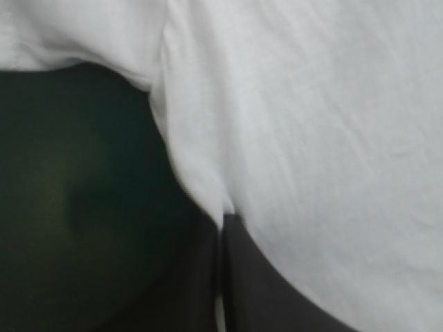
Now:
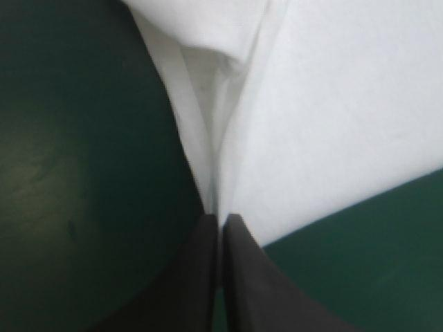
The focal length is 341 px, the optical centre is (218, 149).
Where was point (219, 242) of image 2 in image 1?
on the gripper
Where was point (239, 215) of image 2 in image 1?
moved
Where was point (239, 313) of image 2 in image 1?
on the gripper
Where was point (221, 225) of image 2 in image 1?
on the gripper
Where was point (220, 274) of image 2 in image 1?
on the gripper
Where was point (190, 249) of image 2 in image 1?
on the gripper
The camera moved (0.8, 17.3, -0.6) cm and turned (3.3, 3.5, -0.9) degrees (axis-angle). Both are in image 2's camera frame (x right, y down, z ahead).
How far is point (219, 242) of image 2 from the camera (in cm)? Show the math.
In image 1: it moves with the camera, so can't triangulate
Depth by eye ≈ 11.5 cm
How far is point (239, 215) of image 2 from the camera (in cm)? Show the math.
In image 1: it moved, so can't triangulate
Depth by eye ≈ 11.5 cm
